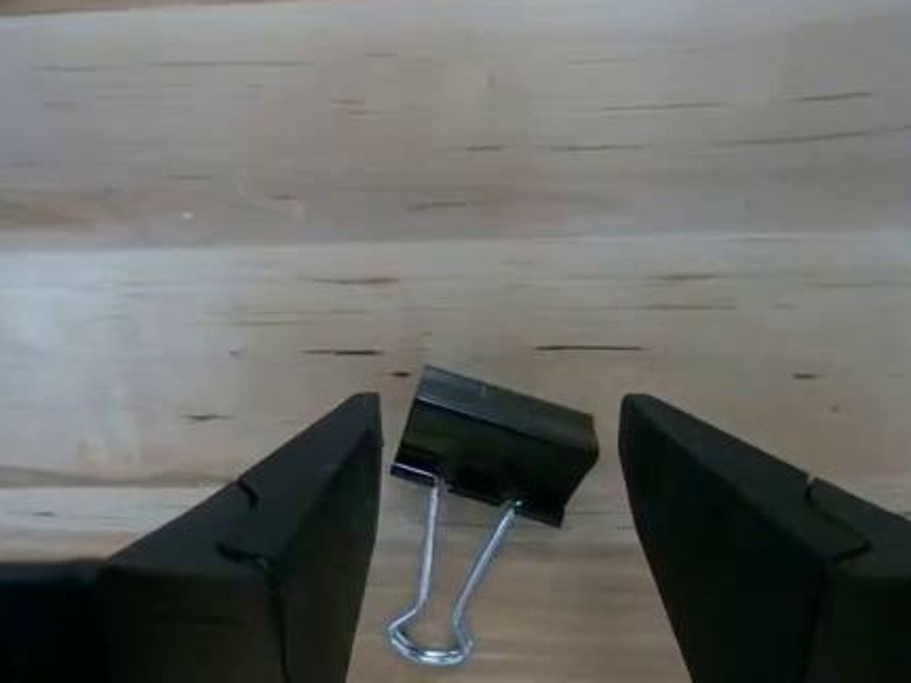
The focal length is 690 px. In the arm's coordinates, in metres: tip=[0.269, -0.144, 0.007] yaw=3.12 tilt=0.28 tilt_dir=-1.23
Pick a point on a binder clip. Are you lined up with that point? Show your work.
Binder clip: pixel (496, 447)
Going straight down, the gripper lands at: (510, 399)
Error right in the picture ≈ -0.002 m
Error up in the picture ≈ -0.008 m
Picture right, in the arm's axes = (cos(yaw), sin(yaw)) = (cos(3.12), sin(3.12)) = (-1.000, 0.022)
Picture up, in the arm's axes = (-sin(yaw), cos(yaw)) = (-0.022, -1.000)
Move = error right * picture right + error up * picture up = -0.002 * (-1.000, 0.022) + (-0.008) * (-0.022, -1.000) = (0.002, 0.008) m
Goal = tip + move = (0.269, -0.144) + (0.002, 0.008) = (0.271, -0.136) m
Length of the move = sqrt(0.002^2 + 0.008^2) = 0.008 m
Lined up (within 0.02 m)? 0.008 < 0.02, so yes
